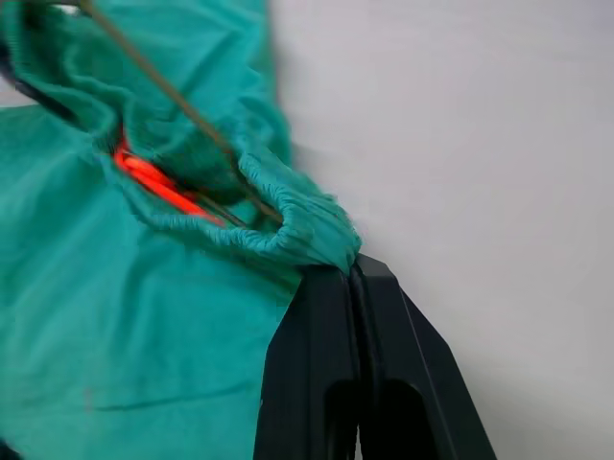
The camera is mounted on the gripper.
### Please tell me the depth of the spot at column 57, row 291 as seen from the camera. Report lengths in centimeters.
roughly 17 centimeters

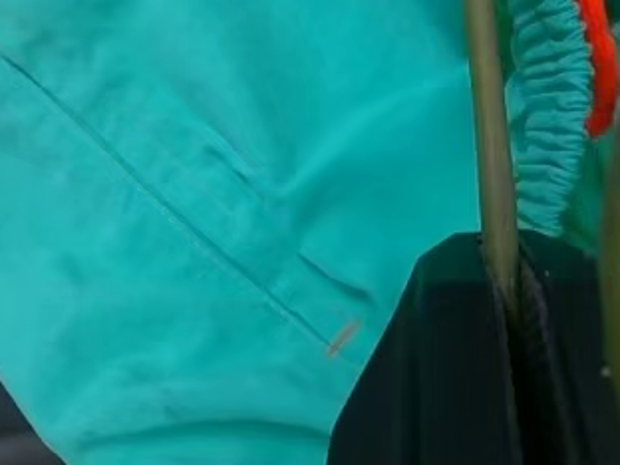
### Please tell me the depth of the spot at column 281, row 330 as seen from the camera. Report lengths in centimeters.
roughly 16 centimeters

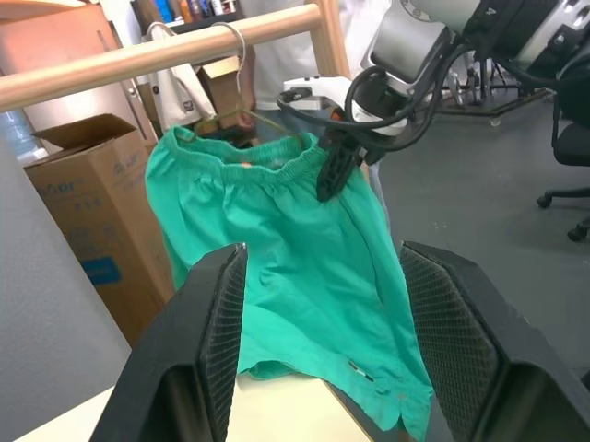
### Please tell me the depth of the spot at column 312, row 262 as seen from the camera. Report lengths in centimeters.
roughly 41 centimeters

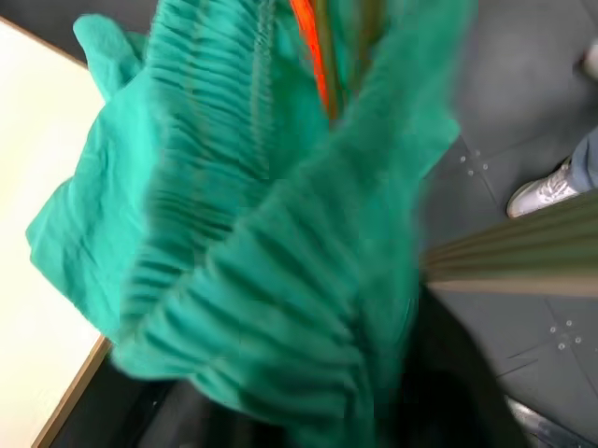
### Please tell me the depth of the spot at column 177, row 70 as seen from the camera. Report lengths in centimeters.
roughly 11 centimeters

